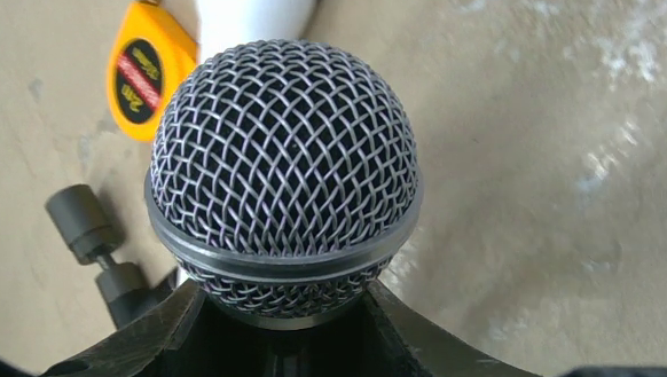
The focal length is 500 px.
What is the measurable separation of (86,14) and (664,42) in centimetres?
28.2

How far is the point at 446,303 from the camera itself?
0.18 metres

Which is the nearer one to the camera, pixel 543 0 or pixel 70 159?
pixel 543 0

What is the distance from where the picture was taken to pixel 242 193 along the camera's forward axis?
0.264 ft

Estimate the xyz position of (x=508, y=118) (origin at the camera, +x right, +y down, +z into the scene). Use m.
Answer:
(0.055, -0.022, 0.164)

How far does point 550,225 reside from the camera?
160 millimetres

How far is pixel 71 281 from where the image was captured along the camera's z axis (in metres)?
0.32

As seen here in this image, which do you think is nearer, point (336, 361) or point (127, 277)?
point (336, 361)

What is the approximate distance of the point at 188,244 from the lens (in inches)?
3.25

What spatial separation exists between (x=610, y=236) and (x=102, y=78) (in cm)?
26.4

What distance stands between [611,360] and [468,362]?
9.9 centimetres

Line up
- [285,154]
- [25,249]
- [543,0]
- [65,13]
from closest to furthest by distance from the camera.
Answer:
1. [285,154]
2. [543,0]
3. [65,13]
4. [25,249]

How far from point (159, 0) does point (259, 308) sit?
202 millimetres

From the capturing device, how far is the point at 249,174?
8.0 centimetres

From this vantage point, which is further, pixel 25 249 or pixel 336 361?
pixel 25 249

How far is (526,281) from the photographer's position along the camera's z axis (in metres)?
0.17

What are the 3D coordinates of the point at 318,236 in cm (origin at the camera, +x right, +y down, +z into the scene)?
(-0.3, 0.8, 8.3)

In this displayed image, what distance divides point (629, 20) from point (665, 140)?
0.113ft

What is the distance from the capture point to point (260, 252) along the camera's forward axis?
0.270ft

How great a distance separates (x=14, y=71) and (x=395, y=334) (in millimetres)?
362

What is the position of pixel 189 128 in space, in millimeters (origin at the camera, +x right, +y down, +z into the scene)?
(-25, -10, 84)

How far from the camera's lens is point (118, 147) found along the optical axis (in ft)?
0.92

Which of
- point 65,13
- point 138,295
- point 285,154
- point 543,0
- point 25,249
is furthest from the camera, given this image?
point 25,249
